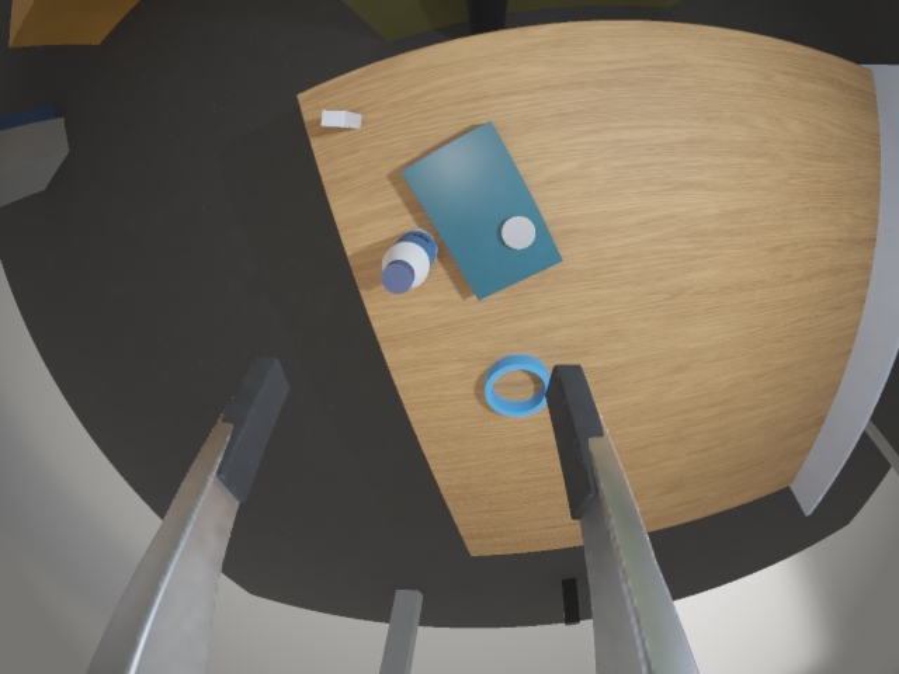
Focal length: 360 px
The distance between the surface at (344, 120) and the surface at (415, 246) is 154 millimetres.
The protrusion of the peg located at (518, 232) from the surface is 8 millimetres.
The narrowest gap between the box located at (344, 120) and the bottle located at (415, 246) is 136 millimetres.
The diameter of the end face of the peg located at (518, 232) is 36 millimetres.
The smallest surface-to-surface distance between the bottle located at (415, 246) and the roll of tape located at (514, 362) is 163 millimetres.
